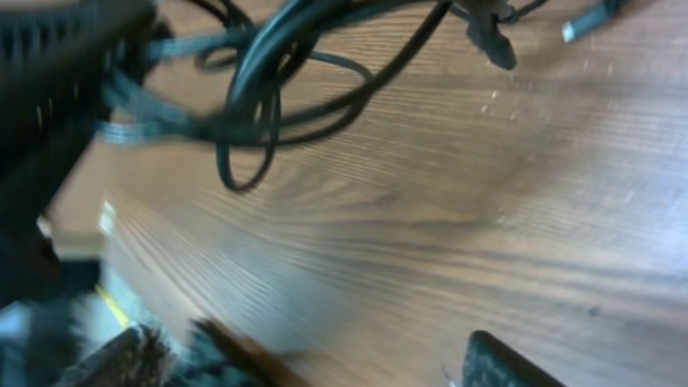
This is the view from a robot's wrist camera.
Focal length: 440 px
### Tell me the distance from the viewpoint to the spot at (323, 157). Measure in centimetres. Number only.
39.5

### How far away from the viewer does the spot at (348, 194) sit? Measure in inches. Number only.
14.5

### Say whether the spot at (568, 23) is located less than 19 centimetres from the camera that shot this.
No

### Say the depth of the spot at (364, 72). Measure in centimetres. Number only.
36.7

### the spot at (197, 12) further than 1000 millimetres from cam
No

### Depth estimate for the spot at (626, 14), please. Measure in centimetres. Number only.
23.9

